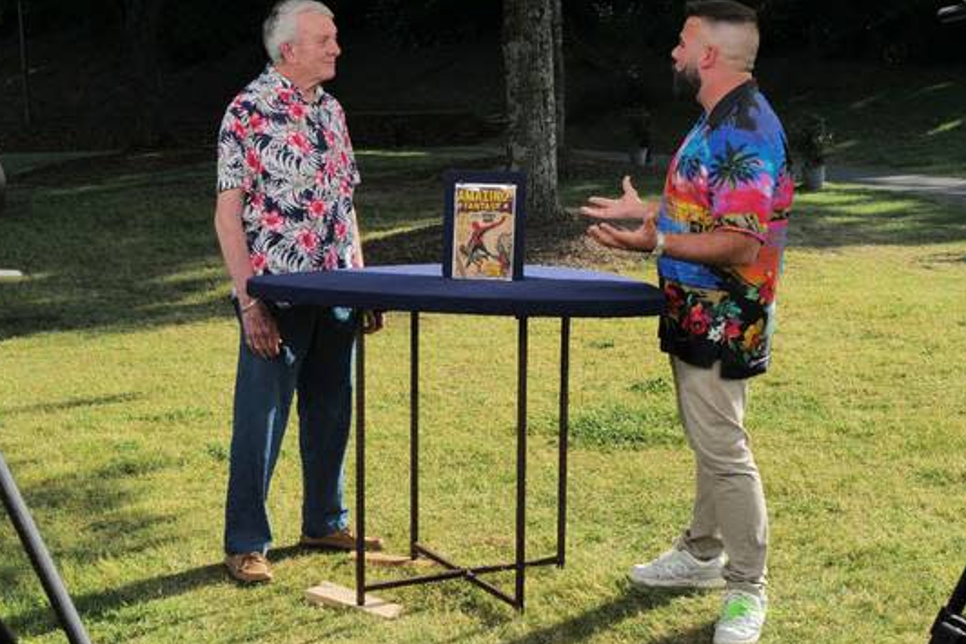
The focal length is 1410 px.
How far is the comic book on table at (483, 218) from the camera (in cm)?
435.5
